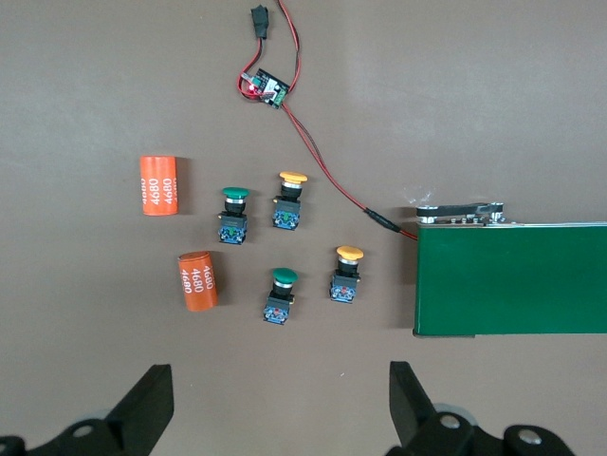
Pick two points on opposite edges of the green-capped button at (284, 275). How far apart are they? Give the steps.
Actual span ≈ 3.5 cm
Endpoints: (273, 275), (297, 275)
Span in the image = 297 - 273 = 24 px
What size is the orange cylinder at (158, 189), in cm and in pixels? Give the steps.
Actual span ≈ 7.9 cm
Endpoints: (157, 156), (160, 215)
Span in the image = √((160 - 157)² + (215 - 156)²) = 59 px
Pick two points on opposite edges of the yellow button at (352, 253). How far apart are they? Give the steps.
Actual span ≈ 3.7 cm
Endpoints: (336, 251), (363, 255)
Span in the image = √((363 - 336)² + (255 - 251)²) = 27 px
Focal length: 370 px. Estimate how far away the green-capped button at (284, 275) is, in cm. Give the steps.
Depth = focal length · actual span / span in the image = 370 · 3.5 / 24 = 54.0 cm
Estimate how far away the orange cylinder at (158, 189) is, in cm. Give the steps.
Depth = focal length · actual span / span in the image = 370 · 7.9 / 59 = 49.5 cm
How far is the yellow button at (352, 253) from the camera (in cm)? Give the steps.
Depth = focal length · actual span / span in the image = 370 · 3.7 / 27 = 50.7 cm
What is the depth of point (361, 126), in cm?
51.6
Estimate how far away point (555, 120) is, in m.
0.505
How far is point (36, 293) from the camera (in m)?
0.579
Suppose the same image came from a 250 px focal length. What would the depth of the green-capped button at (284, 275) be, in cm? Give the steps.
Depth = focal length · actual span / span in the image = 250 · 3.5 / 24 = 36.5 cm
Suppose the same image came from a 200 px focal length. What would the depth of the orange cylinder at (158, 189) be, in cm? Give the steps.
Depth = focal length · actual span / span in the image = 200 · 7.9 / 59 = 26.8 cm
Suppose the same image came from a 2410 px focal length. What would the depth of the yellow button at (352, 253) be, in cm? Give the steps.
Depth = focal length · actual span / span in the image = 2410 · 3.7 / 27 = 330.3 cm
